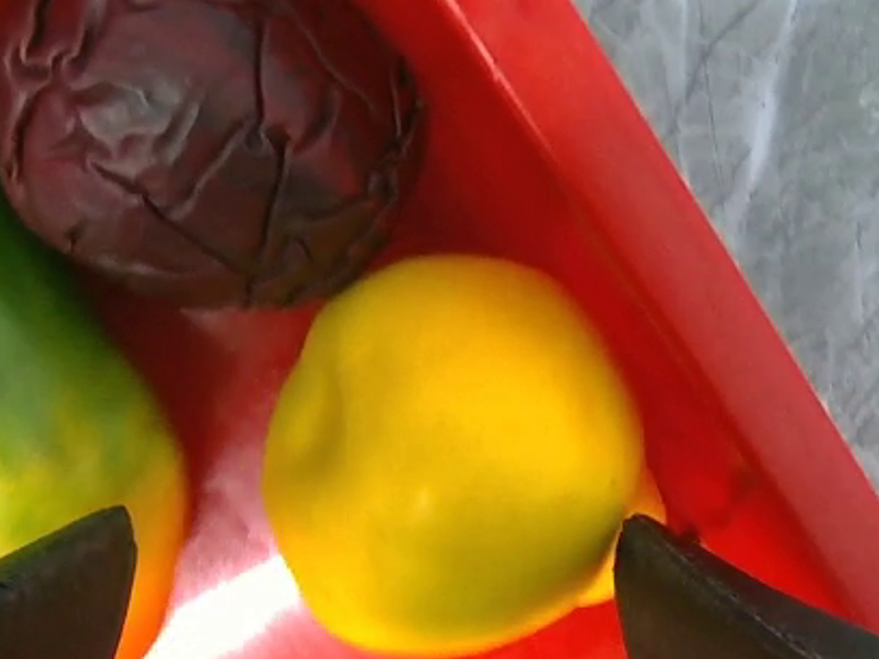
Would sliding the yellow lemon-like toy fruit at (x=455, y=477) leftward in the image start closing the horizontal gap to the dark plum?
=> yes
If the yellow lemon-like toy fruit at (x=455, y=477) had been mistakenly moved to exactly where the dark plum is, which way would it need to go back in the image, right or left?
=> right
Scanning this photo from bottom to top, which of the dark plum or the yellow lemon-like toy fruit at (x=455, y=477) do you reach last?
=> the dark plum
